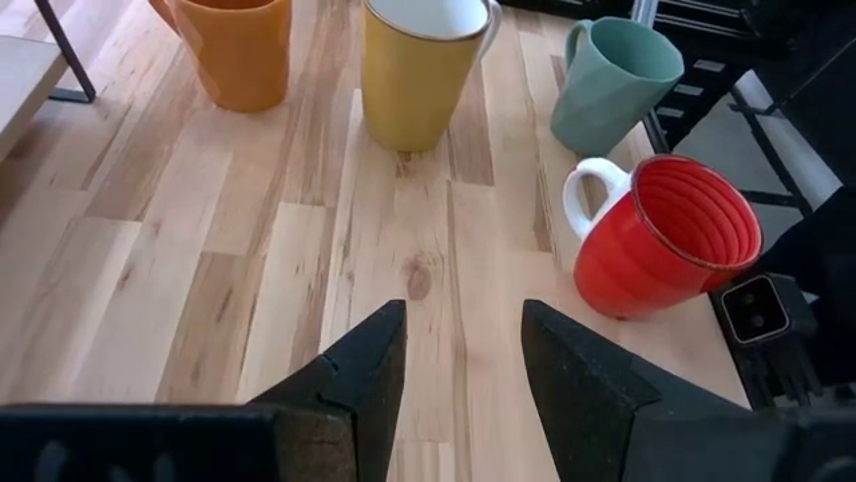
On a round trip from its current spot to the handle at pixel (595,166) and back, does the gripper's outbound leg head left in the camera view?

no

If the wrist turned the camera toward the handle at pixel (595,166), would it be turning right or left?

right

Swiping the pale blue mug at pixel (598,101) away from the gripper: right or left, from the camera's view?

right

